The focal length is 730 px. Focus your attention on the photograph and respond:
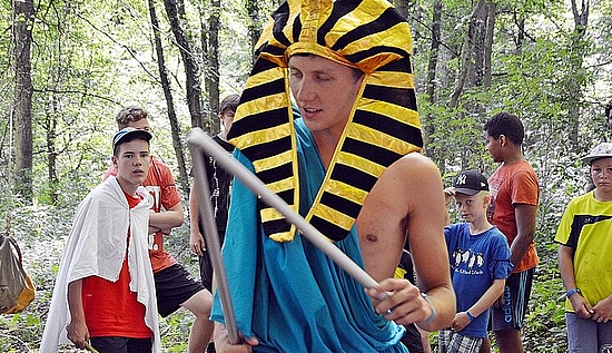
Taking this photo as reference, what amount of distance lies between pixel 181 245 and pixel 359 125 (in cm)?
945

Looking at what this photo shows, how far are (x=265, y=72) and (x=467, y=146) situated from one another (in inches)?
390

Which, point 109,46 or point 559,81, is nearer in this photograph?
point 559,81

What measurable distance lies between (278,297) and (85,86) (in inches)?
484

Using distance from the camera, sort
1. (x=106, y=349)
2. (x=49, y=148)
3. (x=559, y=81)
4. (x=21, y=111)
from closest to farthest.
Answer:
(x=106, y=349) → (x=559, y=81) → (x=21, y=111) → (x=49, y=148)

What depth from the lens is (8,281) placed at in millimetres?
4429

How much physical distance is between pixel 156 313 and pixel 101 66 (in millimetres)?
10985

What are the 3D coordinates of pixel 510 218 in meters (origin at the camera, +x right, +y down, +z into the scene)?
(1.50, 0.31, 5.46)

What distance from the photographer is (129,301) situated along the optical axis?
4330mm

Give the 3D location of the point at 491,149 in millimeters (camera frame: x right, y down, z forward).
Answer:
(1357, -196, 5421)

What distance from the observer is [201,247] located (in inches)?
227

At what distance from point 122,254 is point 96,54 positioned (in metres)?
9.85

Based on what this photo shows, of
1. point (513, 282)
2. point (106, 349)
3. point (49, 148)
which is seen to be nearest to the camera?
point (106, 349)

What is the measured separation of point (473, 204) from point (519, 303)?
0.95 meters

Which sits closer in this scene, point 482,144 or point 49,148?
point 482,144

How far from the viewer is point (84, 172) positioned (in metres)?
17.2

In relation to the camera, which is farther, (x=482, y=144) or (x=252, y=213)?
(x=482, y=144)

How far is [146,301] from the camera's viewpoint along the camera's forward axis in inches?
172

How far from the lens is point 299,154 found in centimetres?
218

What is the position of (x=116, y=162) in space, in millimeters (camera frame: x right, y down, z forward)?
(-1215, -93, 4607)

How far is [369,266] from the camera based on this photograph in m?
2.17

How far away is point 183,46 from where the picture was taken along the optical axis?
12.3 m

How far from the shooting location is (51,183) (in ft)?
45.4
